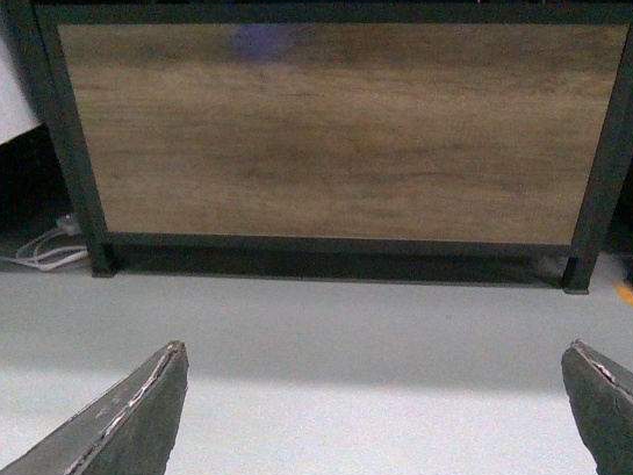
Any wood panel in view? True or false?
True

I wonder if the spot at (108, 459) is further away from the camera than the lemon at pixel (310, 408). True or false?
Not in the image

